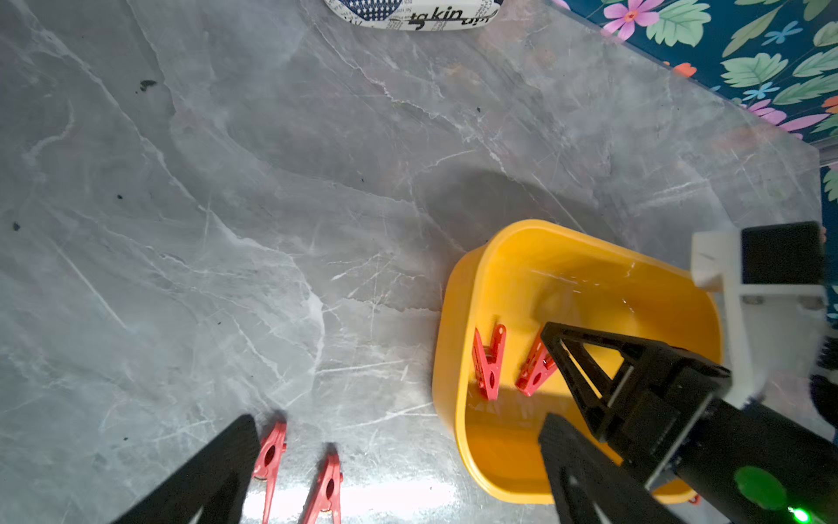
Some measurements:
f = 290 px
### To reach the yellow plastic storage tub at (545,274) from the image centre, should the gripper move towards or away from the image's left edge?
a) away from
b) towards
a) away from

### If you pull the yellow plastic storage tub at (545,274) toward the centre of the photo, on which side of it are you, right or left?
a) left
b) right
a) left

